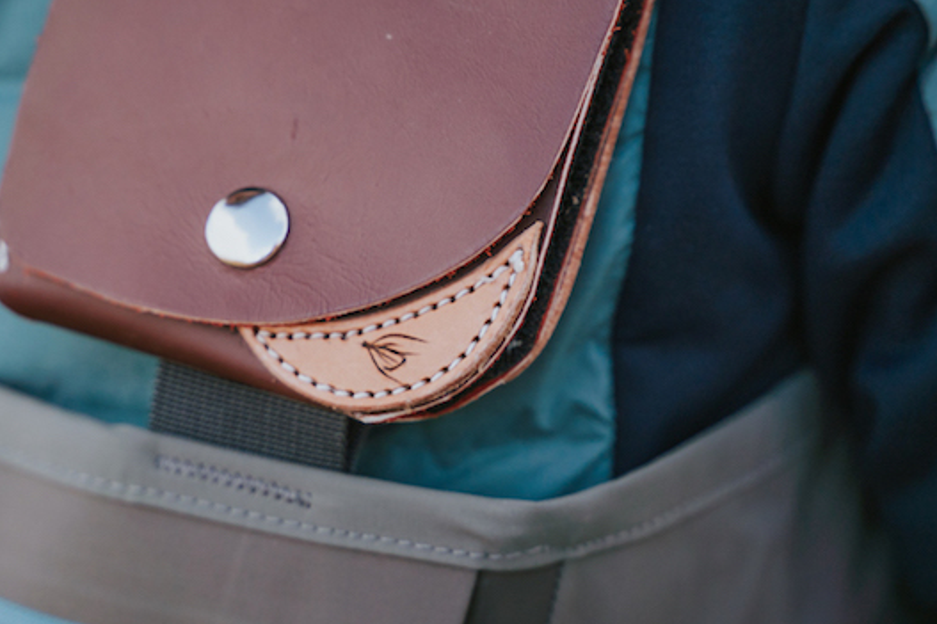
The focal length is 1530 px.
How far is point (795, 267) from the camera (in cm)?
27.5
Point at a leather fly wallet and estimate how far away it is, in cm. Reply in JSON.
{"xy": [324, 91], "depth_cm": 25.1}
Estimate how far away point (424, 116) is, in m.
0.247
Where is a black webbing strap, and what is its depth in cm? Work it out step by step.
Pixel: (248, 418)
Edges: (152, 392), (352, 447)
Size in pixels = √((352 − 152)² + (447 − 392)²) = 207 px
Real size ≈ 3.6 cm
Distance = focal length × real size ÷ size in pixels = 1530 × 3.6 ÷ 207 = 26.6 cm
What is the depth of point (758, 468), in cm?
28.8
